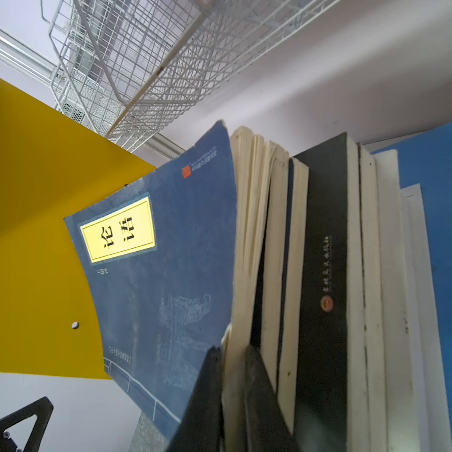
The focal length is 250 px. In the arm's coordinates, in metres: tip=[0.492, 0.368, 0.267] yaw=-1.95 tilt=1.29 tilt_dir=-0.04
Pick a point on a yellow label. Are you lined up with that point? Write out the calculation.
Yellow label: at (118, 230)
Where the gripper would land, going straight down: (272, 370)
Gap right in the image ~ -0.072 m
Gap up in the image ~ 0.081 m
Image right, in the arm's axes = (cos(yaw), sin(yaw)) = (cos(-1.95), sin(-1.95)) = (-0.370, -0.929)
Image up, in the arm's axes = (-sin(yaw), cos(yaw)) = (0.929, -0.370)
Move = gap right * image right + gap up * image up = -0.072 * (-0.370, -0.929) + 0.081 * (0.929, -0.370) = (0.102, 0.037) m
Target = tip + move = (0.492, 0.368) + (0.102, 0.037) = (0.594, 0.405) m
Length of the move = sqrt(0.102**2 + 0.037**2) = 0.109 m
Lined up (within 0.02 m)? 0.109 >= 0.02, so no
